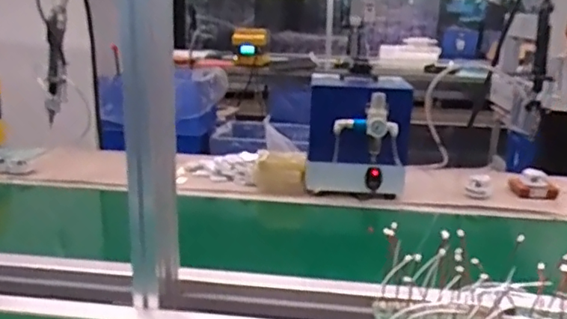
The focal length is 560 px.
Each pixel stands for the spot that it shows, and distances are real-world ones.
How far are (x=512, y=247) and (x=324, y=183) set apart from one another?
1.856ft

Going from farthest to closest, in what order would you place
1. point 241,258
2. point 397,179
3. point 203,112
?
1. point 203,112
2. point 397,179
3. point 241,258

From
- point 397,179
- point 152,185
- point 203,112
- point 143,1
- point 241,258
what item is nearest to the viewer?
point 143,1

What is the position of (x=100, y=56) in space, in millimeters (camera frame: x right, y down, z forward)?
(-589, -331, 1816)

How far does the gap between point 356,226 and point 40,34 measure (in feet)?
3.682

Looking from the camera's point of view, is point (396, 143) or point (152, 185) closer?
point (152, 185)

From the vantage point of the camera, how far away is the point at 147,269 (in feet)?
3.011

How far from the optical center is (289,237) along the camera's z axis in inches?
53.44

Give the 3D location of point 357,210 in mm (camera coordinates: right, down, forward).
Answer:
(183, 126, 1384)

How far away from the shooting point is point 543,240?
146.5 cm

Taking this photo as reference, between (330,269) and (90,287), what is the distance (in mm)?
630

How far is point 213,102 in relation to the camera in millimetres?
2801

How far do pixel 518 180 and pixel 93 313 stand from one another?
3.525ft

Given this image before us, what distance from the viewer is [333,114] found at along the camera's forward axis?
1321 mm

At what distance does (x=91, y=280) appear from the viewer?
94.6 centimetres

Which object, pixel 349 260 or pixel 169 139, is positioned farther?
pixel 349 260

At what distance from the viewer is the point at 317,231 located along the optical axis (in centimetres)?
137.6

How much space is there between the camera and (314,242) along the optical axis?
1368mm

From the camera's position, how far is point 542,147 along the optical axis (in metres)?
2.340

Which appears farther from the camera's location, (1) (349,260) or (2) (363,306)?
(1) (349,260)

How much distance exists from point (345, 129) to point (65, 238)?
3.112ft

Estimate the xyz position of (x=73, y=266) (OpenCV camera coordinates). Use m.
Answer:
(-0.353, 0.180, 0.948)

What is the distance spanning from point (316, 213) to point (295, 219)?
54 millimetres
